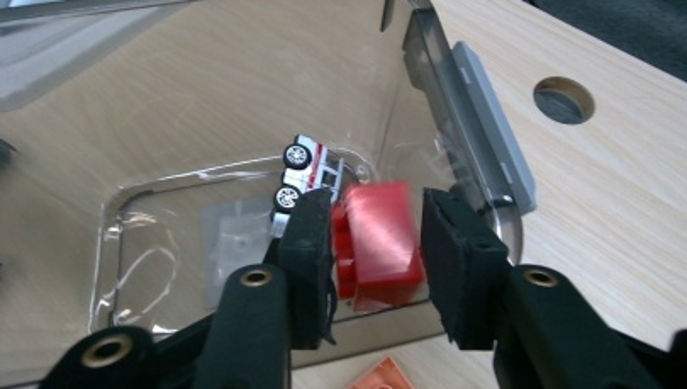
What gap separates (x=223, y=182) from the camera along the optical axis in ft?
0.883

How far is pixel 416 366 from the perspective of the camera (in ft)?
0.717

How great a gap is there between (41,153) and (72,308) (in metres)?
0.101

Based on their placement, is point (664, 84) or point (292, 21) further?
point (664, 84)

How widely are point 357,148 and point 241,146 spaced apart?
3.46 inches

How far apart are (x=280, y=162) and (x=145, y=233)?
106mm

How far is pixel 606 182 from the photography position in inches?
10.61

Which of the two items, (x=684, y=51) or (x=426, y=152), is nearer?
(x=426, y=152)

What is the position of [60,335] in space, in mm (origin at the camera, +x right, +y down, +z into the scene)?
(-176, 88, 229)

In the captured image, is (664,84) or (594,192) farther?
(664,84)

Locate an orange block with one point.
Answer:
(380, 386)

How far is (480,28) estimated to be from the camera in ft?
1.104

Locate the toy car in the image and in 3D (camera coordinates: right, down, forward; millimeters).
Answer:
(304, 172), at (-23, -13, 223)

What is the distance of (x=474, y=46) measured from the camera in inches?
12.85

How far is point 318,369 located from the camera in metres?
0.219

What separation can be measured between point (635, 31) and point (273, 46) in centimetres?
150.7

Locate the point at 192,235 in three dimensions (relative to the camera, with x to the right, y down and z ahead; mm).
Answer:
(-103, 28, 253)

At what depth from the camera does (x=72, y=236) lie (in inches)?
10.08

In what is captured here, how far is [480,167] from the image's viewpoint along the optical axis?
0.129 meters
